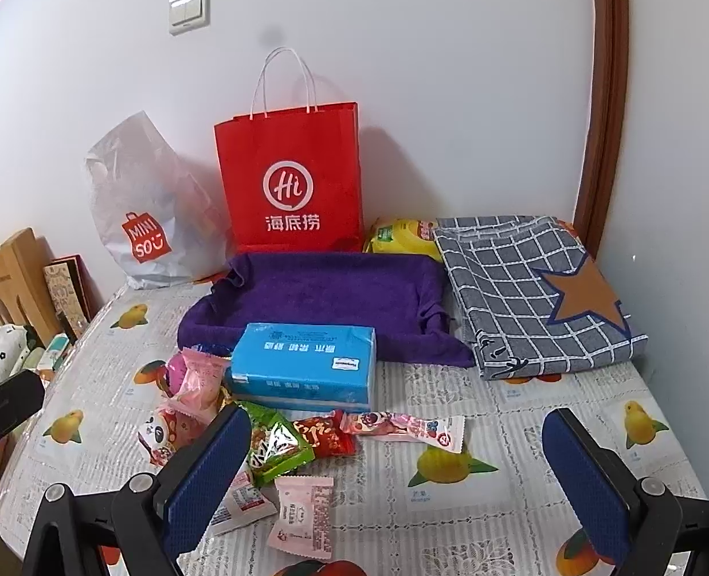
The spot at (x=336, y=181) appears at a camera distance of 53.2cm.
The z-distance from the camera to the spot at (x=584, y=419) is 31.3cm.
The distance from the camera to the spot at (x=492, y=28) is 47.5cm.
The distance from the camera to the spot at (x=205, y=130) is 60.8cm.
